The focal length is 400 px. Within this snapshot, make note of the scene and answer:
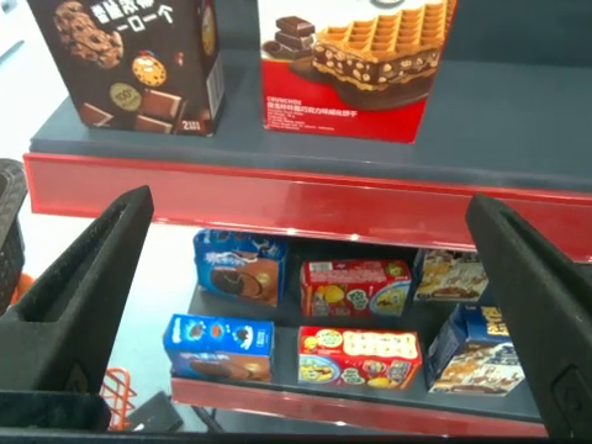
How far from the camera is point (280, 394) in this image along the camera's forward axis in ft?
1.700

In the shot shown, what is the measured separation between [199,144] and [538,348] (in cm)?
20.6

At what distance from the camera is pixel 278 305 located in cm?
60.5

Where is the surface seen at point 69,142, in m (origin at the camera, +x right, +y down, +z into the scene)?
(-0.140, -0.049, 0.242)

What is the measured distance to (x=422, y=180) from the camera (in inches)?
9.30

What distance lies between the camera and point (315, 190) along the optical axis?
23.2cm

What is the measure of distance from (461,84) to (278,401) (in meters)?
0.433

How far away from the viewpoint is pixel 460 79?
295mm

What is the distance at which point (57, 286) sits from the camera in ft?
0.272

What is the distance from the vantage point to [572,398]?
0.084 m

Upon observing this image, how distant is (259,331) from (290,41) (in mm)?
374

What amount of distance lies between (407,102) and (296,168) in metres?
0.071

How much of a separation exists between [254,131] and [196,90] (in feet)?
0.139

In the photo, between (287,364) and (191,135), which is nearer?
(191,135)

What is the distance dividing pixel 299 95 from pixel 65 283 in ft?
0.560

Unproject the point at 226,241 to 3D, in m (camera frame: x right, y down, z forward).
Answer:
(-0.099, 0.027, 0.565)

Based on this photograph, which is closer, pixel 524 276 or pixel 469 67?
pixel 524 276

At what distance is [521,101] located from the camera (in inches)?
11.07

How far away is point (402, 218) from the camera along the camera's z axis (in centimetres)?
23.6

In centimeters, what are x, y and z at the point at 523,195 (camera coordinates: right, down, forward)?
(12.6, -1.5, 23.0)

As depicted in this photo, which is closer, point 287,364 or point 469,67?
point 469,67

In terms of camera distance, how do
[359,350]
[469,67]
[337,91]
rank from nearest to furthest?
[337,91] < [469,67] < [359,350]

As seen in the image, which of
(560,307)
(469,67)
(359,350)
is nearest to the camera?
(560,307)
